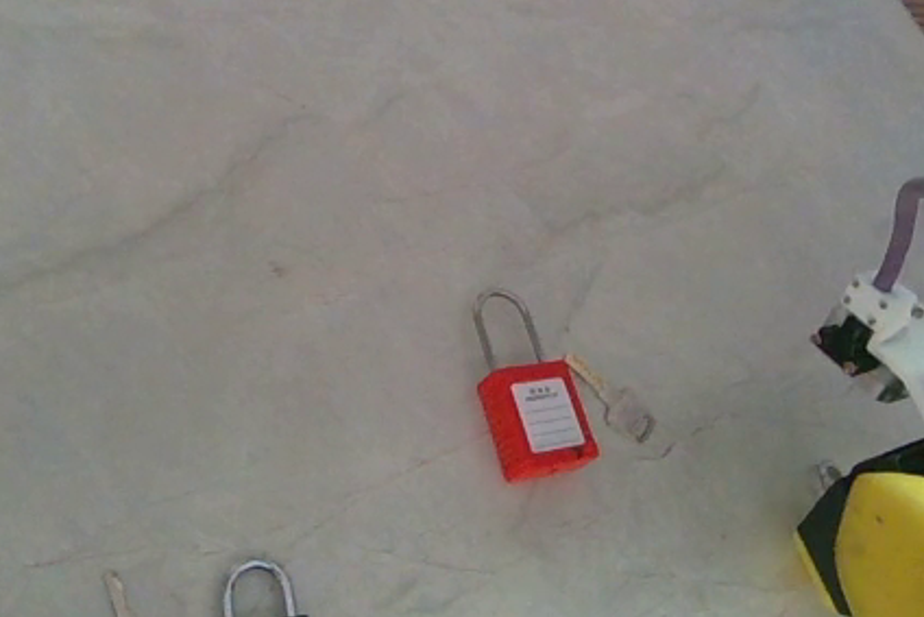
Tell me how much farther the gripper must advance to line up with the small key seen at (615, 395).
1. 0.146 m
2. 0.260 m
3. 0.082 m
4. 0.461 m
2
Estimate the left/right move needed to align the gripper with the small key seen at (615, 395).
1. left: 0.102 m
2. right: 0.102 m
2
